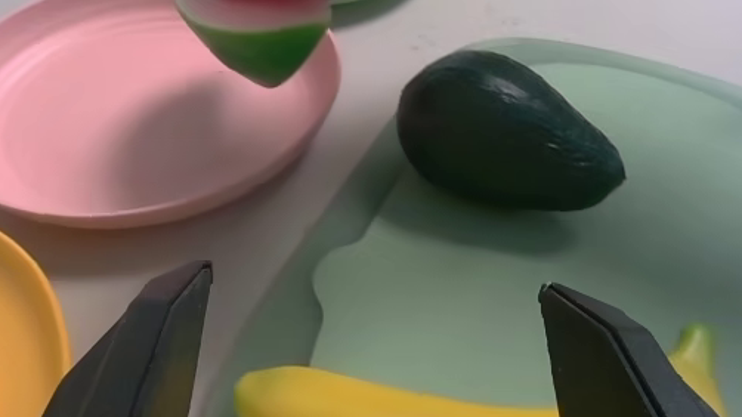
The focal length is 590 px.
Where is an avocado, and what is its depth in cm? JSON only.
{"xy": [487, 130], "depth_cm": 23.1}
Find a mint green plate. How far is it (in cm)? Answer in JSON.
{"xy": [421, 278], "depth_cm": 24.4}
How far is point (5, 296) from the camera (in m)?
0.233
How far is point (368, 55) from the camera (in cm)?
34.7
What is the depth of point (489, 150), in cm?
23.4
